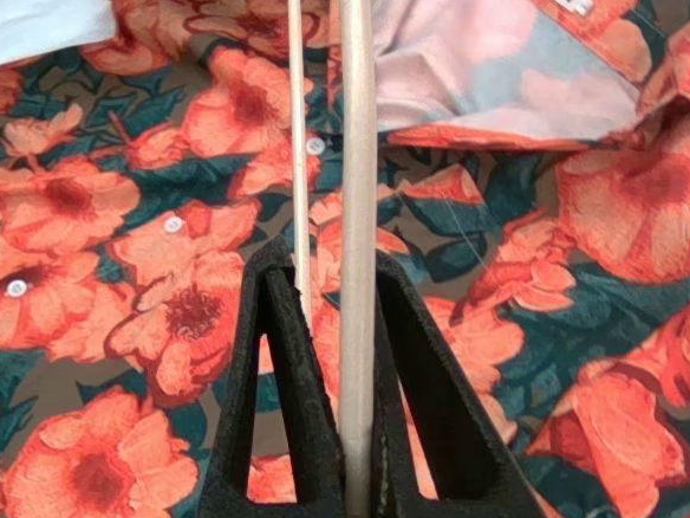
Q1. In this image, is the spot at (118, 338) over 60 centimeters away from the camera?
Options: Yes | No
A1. No

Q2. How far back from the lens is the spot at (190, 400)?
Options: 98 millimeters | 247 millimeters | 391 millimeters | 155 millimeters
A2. 391 millimeters

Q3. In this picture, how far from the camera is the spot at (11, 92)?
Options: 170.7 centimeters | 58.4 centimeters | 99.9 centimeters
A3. 58.4 centimeters

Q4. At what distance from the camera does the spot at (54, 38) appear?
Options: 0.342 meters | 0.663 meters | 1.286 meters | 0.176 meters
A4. 0.663 meters

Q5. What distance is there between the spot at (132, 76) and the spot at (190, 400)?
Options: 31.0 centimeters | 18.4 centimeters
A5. 31.0 centimeters

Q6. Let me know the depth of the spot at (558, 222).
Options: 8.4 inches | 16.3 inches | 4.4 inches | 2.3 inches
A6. 16.3 inches

